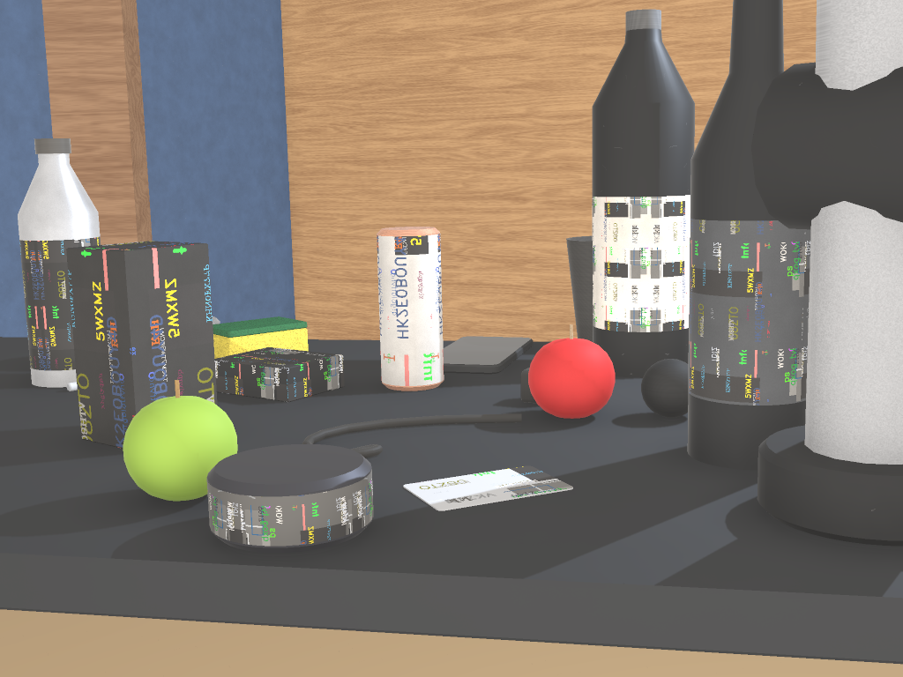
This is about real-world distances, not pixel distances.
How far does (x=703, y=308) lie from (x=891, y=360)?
0.485 feet

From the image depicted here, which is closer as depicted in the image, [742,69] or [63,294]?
[742,69]

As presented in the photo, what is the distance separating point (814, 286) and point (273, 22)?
413.3 centimetres

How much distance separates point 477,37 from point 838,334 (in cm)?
364.2

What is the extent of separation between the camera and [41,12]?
135.21 inches

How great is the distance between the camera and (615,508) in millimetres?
598

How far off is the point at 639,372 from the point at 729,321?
0.968 ft

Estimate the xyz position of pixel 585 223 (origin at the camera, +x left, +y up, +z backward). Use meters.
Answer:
(-0.479, 0.410, -3.915)

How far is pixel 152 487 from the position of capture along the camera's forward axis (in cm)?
60.9

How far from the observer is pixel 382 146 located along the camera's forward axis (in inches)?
169.05

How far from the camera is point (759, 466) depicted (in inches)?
23.05

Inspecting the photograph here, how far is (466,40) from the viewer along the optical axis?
159.14 inches

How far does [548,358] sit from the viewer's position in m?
0.787

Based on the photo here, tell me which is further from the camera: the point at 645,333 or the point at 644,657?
the point at 644,657

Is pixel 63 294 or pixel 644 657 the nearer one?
pixel 63 294

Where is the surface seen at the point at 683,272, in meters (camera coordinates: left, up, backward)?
(-0.200, 0.056, -0.945)

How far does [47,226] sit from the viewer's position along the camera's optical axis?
3.097ft

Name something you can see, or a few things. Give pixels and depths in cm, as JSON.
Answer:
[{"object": "card", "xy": [486, 487], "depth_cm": 63.7}, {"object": "bottle", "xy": [642, 204], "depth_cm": 92.4}]
